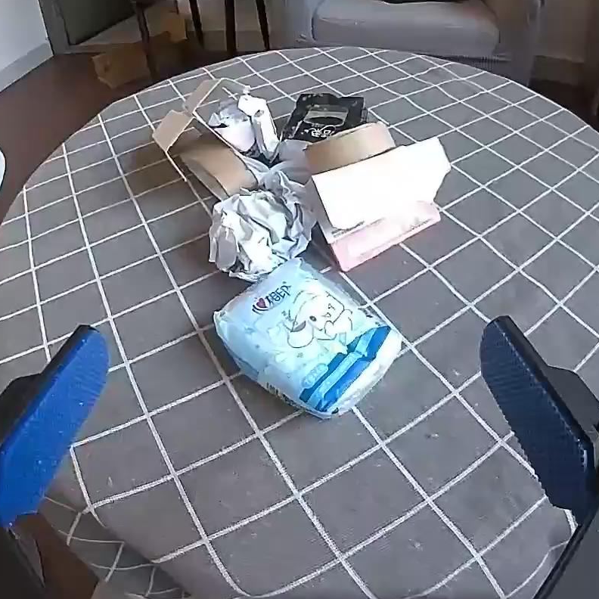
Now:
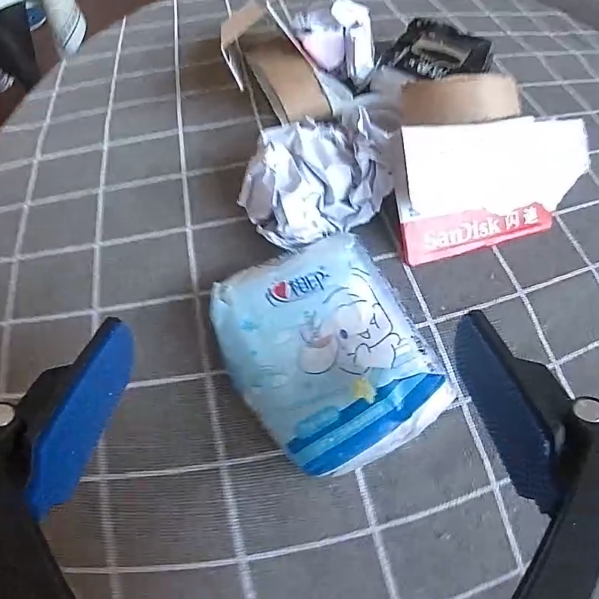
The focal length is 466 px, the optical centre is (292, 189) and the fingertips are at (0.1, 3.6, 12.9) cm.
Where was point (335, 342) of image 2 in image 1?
[309, 324]
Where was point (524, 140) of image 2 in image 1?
[401, 162]
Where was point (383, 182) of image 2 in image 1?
[309, 218]
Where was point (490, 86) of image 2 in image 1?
[368, 132]
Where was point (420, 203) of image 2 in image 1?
[338, 223]
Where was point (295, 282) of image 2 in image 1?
[269, 296]
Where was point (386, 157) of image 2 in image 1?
[306, 200]
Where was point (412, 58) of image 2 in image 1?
[306, 127]
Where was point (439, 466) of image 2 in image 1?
[410, 390]
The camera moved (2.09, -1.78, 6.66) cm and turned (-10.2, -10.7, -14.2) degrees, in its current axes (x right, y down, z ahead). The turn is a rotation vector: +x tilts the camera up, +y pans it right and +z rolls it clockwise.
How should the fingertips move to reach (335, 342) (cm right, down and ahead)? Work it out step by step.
Match in image 1: (309, 324)
Lens distortion: small
Corrected for the turn = (309, 324) rotated by (10.2, 10.7, 14.2) degrees = (372, 251)
Shift in y = 251 - 342 = -91 px
Pixels from centre = 251 - 189 = 62 px
Depth = (focal length · move down - pixels from centre · move ahead) / shift = (466 · (-1.78) - 62 · 6.66) / (-91) = (-829.48 - 412.92) / (-91) = -1242.4 / (-91) = 13.7 cm
Right of the camera = (x - centre x) · depth / focal length = (335 - 292) · 13.7 / 466 = 1.3 cm
Down from the camera = (y - centre y) · depth / focal length = (342 - 189) · 13.7 / 466 = 4.5 cm
From the fingertips = (right, down, depth) - fingertips = (1.3, 4.5, 13.7) - (0.1, 3.6, 12.9) = (1.2, 0.9, 0.8) cm
Between the fingers? maybe
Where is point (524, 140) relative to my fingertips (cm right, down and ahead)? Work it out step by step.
Match in image 1: (401, 162)
Lens distortion: too large to triangulate
Estimated depth ≈ 15.0 cm
Right of the camera ≈ 8.2 cm
Down from the camera ≈ -1.7 cm
From the fingertips = (right, down, depth) - fingertips = (8.2, -1.7, 15.0) - (0.1, 3.6, 12.9) = (8.1, -5.3, 2.1) cm
Between the fingers? no
